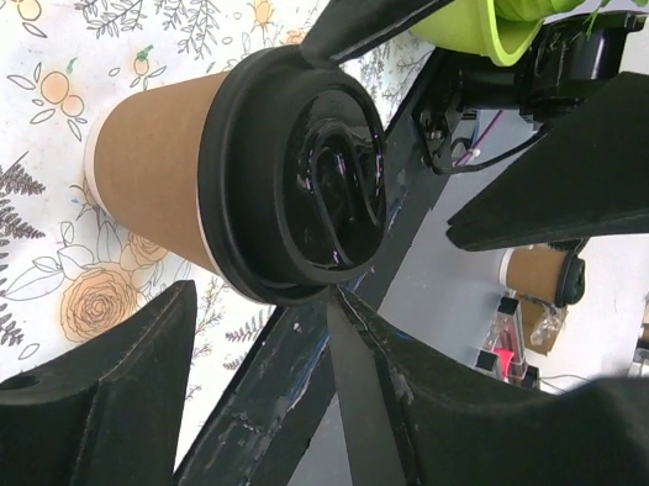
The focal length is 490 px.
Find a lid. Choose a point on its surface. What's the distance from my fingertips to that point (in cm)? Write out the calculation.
Where the fingertips would meet: at (261, 295), depth ≈ 14.9 cm
Lid: at (290, 157), depth ≈ 14.0 cm
Forward = object depth - fingertip depth = 14.0 - 14.9 = -0.9 cm
Right of the fingertips ≈ 0.9 cm
Down from the fingertips ≈ -4.1 cm
Straight-line distance = √(forward² + right² + down²) = √((-0.9)² + 0.9² + (-4.1)²) = 4.3 cm
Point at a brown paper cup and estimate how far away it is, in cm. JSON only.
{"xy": [142, 151], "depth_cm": 16.7}
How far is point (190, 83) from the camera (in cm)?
17.4
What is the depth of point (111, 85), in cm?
21.2
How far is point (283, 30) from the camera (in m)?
0.29
